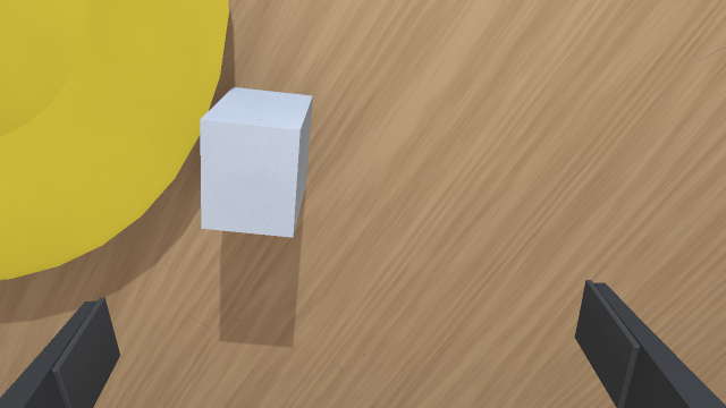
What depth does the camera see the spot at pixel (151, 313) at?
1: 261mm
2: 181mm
1
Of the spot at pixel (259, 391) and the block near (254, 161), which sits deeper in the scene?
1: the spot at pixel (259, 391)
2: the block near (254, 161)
1
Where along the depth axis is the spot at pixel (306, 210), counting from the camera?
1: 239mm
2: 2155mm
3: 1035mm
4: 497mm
1
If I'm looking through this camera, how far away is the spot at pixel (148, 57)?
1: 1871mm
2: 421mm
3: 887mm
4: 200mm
4
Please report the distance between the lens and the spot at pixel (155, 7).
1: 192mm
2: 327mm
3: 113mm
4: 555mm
1
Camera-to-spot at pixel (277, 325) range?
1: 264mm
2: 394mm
1
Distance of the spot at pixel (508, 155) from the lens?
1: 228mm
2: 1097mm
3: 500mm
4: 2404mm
1
